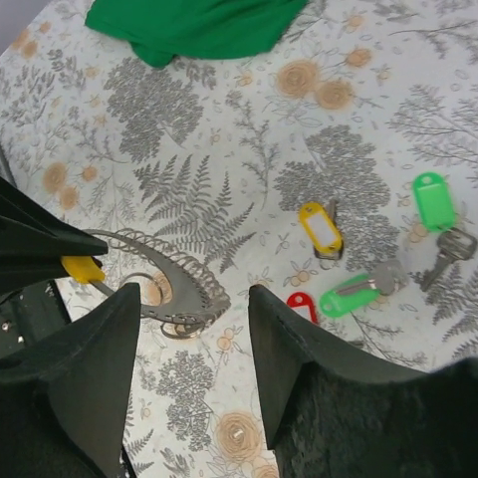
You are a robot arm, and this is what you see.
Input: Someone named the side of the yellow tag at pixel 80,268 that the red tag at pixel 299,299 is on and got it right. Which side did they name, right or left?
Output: right
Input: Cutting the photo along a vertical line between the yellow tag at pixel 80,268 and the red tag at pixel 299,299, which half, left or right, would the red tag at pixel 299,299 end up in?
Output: right
